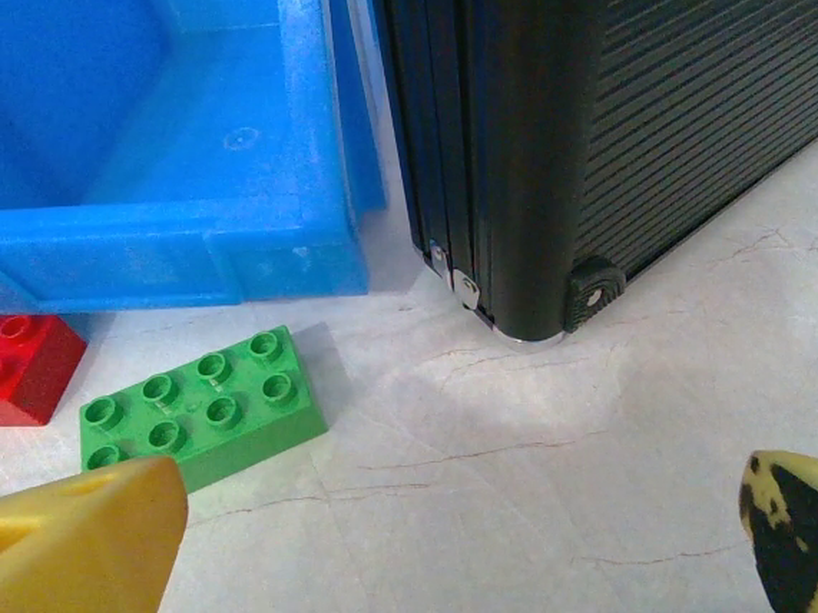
**If the blue tray near column 189, row 158 were pushed directly toward the centre of the photo, which way would it move in the image, left or right?**
Right

**Scanning the gripper left-to-right across the camera view, does it line up with the green brick near column 237, row 406 before or after crossing where it is now?**
Before

